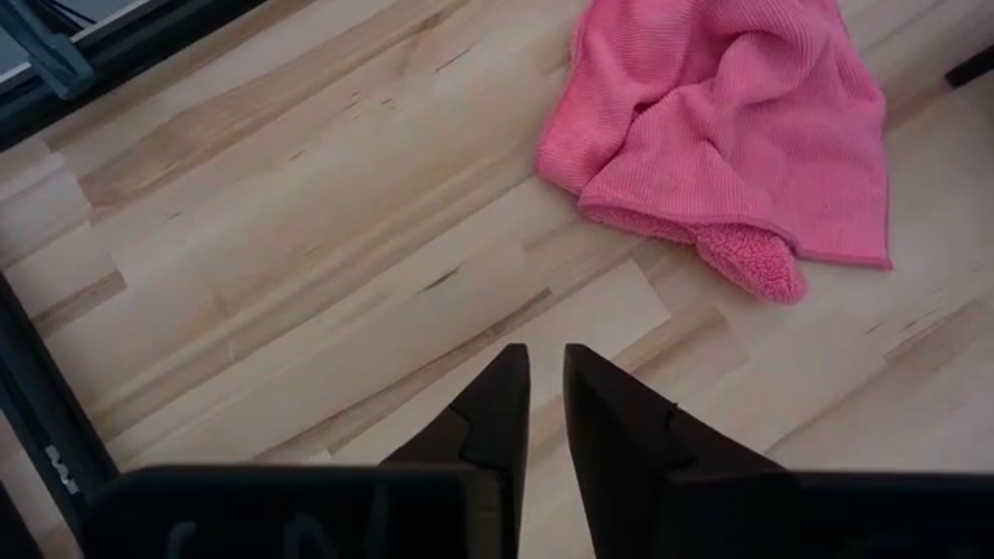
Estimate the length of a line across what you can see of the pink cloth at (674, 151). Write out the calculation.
Real size ≈ 20.8 cm
Opposite edges: (538, 151), (882, 151)
Size in pixels = 882 - 538 = 344 px
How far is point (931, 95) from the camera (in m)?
0.309
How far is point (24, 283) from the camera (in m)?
0.281
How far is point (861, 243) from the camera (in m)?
0.293
